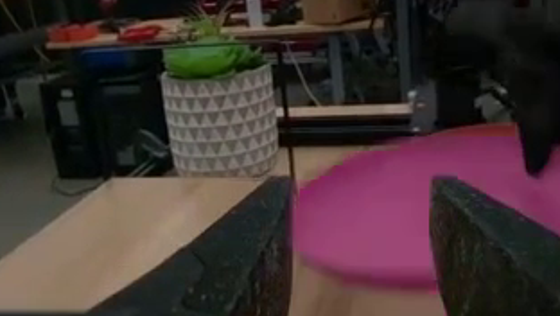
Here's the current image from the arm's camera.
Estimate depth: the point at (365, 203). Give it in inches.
It's 15 in away.
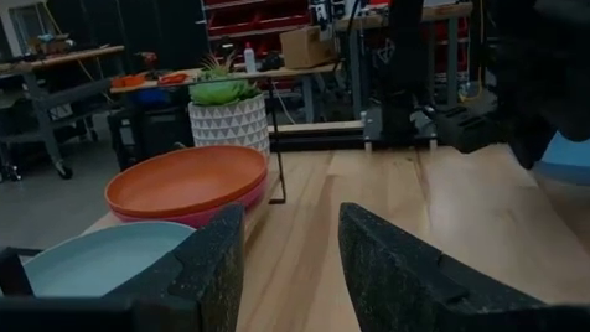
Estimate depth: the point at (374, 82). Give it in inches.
It's 27 in away.
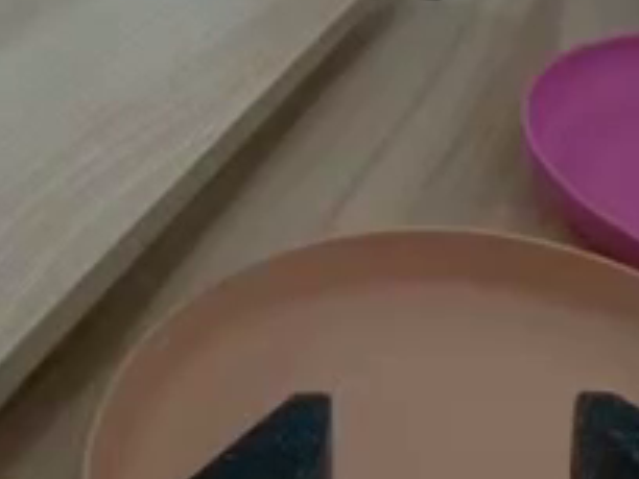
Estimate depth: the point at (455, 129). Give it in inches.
It's 16 in away.
